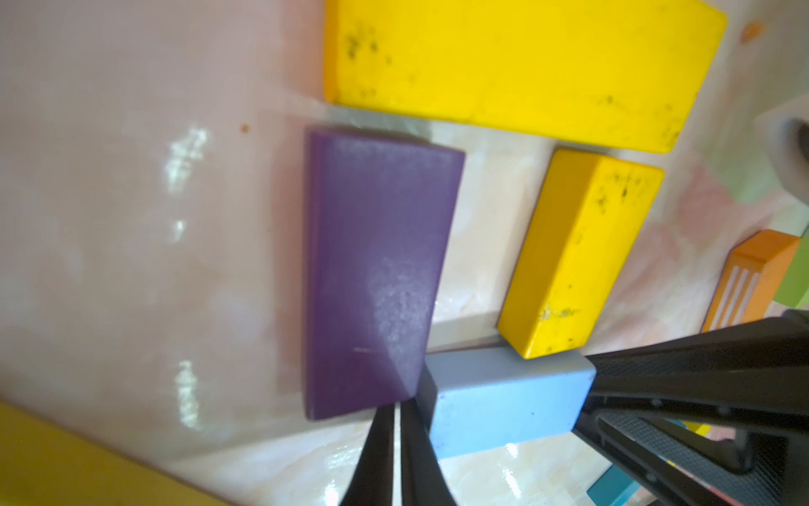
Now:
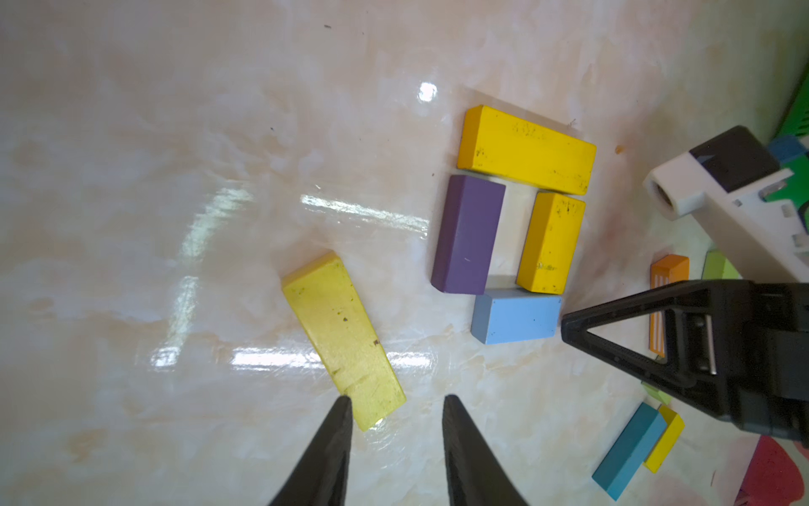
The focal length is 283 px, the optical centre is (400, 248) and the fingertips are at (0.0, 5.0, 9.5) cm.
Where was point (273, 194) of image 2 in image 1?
out of view
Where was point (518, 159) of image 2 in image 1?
[506, 65]
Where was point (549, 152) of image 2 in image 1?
[606, 33]
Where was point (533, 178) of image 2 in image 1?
[549, 122]
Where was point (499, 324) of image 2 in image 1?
[452, 432]
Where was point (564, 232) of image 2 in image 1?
[607, 242]
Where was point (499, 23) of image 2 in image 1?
out of view
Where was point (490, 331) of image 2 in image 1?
[435, 443]
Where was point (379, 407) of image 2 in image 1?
out of view
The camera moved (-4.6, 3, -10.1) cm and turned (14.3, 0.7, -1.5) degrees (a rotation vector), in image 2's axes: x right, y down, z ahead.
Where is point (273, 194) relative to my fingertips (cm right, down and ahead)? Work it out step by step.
In image 1: out of view, so can't triangulate
Depth by eye ~ 12.7 cm
Right of the camera = (x - centre x) * depth / focal length = (273 - 400) * 12.7 / 283 = -5.7 cm
Down from the camera = (y - centre y) * depth / focal length = (194 - 248) * 12.7 / 283 = -2.4 cm
Offset = (right, down, depth) - fingertips = (-5.7, -2.4, 12.7) - (0.0, 5.0, 9.5) = (-5.7, -7.4, 3.2) cm
Would the fingertips close on that exact spot? no
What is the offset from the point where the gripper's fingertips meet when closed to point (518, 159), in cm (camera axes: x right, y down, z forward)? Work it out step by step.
In image 1: (506, 65)
Lens distortion: small
With the camera's turn undone = (506, 65) rotated by (-14.3, -0.7, 1.5) degrees = (494, 156)
Parallax in x = 494 - 518 = -24 px
Pixels from centre = 494 - 400 = 94 px
Depth = (focal length * move right - pixels from centre * move ahead) / parallax = (283 * (-4.6) - 94 * (-10.1)) / (-24) = (-1301.8 - (-949.4)) / (-24) = -352.4 / (-24) = 14.7 cm
Right of the camera ~ 6.1 cm
Down from the camera ~ -4.3 cm
Offset = (right, down, depth) - fingertips = (6.1, -4.3, 14.7) - (0.0, 5.0, 9.5) = (6.1, -9.3, 5.2) cm
Would the fingertips close on that exact spot? no
